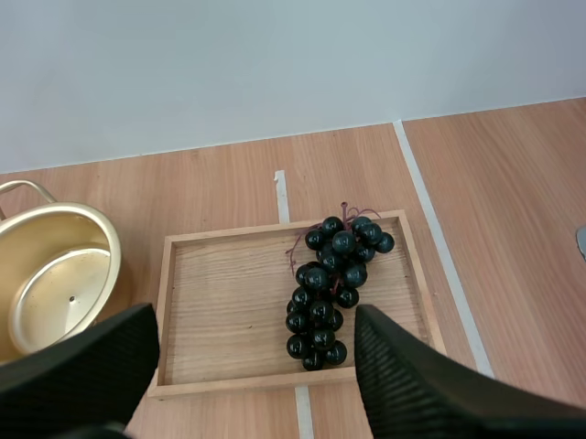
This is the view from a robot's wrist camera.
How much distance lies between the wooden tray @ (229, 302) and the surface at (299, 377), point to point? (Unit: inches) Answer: The distance is about 4.1 in.
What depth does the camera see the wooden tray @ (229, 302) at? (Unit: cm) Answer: That's 35.9 cm.
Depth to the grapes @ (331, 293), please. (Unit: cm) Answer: Its depth is about 31.9 cm.
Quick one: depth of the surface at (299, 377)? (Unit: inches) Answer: 11.9 in, roughly.
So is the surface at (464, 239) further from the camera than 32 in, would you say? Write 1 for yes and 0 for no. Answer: 0
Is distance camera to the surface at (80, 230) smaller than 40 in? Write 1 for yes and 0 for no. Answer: 1
